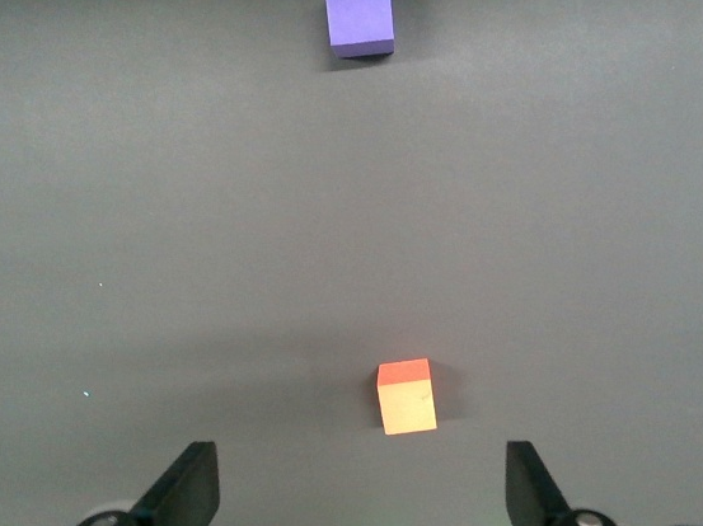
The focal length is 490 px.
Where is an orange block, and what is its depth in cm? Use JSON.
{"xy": [404, 381], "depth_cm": 55.5}
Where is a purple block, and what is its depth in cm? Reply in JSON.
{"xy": [360, 6], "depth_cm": 46.3}
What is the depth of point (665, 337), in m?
0.587
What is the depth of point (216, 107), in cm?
53.8
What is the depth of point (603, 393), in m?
0.607
